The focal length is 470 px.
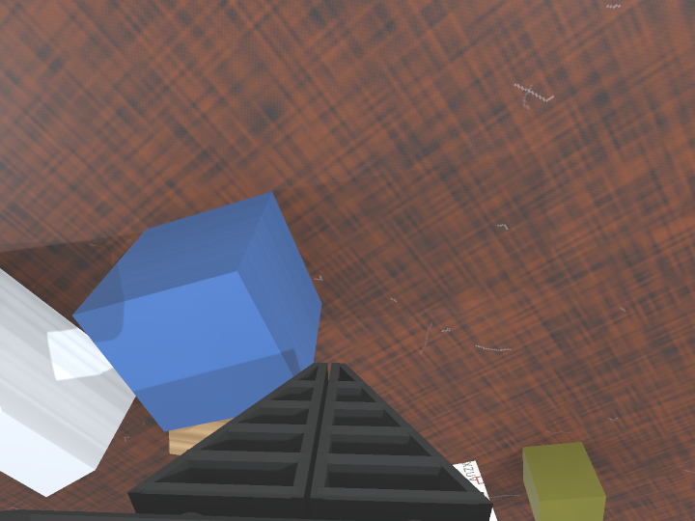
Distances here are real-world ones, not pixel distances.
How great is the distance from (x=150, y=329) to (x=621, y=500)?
10.40 inches

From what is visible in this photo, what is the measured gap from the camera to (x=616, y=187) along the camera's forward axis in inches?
6.43

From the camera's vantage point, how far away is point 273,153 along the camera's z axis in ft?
0.531

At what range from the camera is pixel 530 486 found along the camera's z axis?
233 mm

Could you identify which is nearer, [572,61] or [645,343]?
[572,61]

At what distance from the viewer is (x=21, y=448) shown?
0.581ft

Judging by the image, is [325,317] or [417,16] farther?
[325,317]

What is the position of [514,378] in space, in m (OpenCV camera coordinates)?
(0.075, 0.053, 0.213)

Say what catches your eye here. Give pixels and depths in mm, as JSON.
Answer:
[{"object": "cube", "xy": [207, 313], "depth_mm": 133}, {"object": "block", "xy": [52, 394], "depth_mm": 184}]

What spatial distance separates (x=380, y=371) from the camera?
8.43 inches

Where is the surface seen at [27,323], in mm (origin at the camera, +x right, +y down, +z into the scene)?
(-129, 25, 190)

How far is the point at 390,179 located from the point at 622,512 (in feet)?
0.788

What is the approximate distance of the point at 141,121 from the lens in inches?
6.21

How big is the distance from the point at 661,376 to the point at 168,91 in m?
0.231

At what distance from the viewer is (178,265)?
0.461 ft

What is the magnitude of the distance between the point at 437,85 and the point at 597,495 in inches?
7.52

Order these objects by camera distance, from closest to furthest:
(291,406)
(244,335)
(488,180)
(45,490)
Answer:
1. (291,406)
2. (244,335)
3. (488,180)
4. (45,490)

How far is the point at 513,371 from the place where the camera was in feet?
0.692
